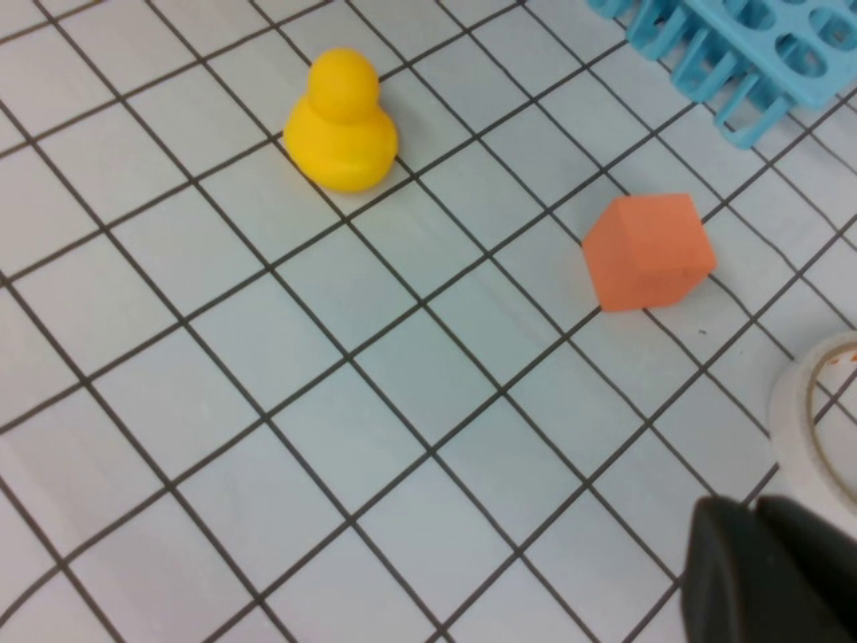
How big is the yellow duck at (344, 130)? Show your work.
Actual size ≈ 5.3 cm
Edges: (321, 184), (372, 67)
Apparent size = sqrt((372 - 321)^2 + (184 - 67)^2) = 128 px
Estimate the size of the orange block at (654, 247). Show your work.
Actual size ≈ 4.9 cm
Edges: (589, 269), (704, 231)
Apparent size = sqrt((704 - 589)^2 + (269 - 231)^2) = 121 px
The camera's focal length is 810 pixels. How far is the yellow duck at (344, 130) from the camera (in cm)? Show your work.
Depth = focal length * actual size / apparent size = 810 * 5.3 / 128 = 33.5 cm
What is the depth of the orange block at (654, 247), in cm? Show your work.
Depth = focal length * actual size / apparent size = 810 * 4.9 / 121 = 32.8 cm
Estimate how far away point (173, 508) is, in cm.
28.5
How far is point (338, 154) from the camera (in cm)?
34.2
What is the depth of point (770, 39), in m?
0.39
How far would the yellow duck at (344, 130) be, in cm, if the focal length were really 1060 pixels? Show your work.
Depth = focal length * actual size / apparent size = 1060 * 5.3 / 128 = 43.9 cm
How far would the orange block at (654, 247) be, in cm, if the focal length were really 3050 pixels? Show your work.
Depth = focal length * actual size / apparent size = 3050 * 4.9 / 121 = 123.5 cm
